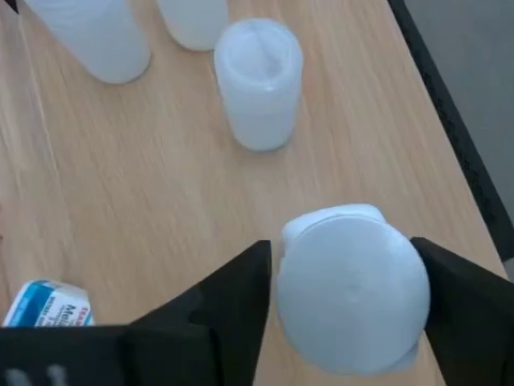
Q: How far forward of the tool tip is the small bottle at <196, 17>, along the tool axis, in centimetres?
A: 8.6 cm
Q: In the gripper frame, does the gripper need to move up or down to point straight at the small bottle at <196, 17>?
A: up
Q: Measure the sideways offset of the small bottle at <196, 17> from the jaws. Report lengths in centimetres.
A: left by 6.3 cm
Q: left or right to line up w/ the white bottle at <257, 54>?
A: left
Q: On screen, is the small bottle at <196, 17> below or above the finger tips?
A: above
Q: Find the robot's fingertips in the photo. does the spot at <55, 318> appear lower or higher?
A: lower
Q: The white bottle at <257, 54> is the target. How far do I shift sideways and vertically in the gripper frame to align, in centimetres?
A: left by 2.8 cm, then up by 6.0 cm
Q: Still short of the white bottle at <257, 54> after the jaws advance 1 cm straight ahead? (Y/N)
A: Y
